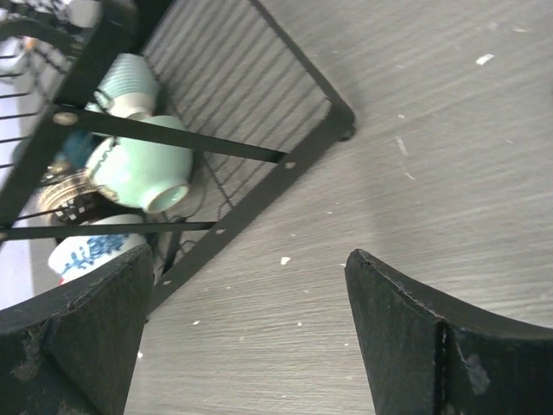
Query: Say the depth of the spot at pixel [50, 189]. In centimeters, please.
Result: 41.9 cm
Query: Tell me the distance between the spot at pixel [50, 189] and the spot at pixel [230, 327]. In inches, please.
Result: 10.3 in
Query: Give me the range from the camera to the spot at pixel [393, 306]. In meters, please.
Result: 0.101 m
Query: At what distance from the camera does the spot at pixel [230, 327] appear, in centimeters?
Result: 41.2 cm
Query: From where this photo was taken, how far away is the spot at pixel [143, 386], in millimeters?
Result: 496 mm
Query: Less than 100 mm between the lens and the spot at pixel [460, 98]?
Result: no
